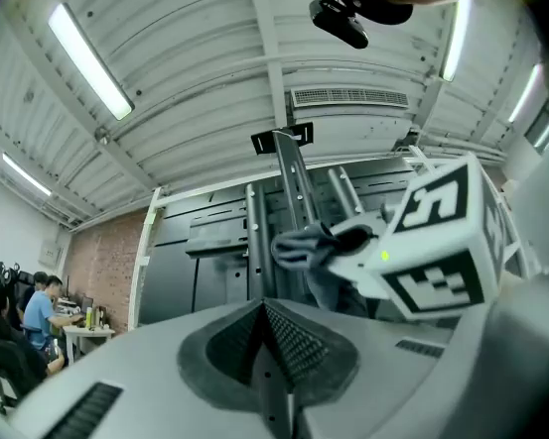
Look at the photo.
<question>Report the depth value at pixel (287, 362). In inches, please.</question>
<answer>2.8 inches.</answer>
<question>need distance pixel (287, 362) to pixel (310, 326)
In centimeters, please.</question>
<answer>3.4 centimeters.</answer>
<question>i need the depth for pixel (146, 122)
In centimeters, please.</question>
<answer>115.0 centimeters.</answer>
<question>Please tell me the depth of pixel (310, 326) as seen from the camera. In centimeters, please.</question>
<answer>6.8 centimeters.</answer>
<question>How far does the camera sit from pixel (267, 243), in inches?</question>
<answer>11.8 inches.</answer>
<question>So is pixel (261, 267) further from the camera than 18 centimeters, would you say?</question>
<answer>Yes.</answer>
